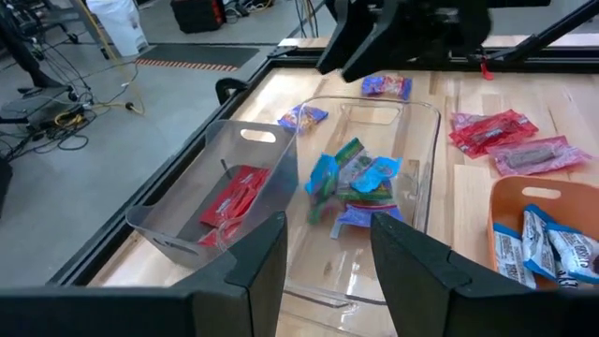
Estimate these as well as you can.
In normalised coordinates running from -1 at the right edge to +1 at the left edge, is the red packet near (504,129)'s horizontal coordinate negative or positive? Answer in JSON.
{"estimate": "negative"}
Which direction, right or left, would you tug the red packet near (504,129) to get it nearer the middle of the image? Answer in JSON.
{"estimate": "left"}
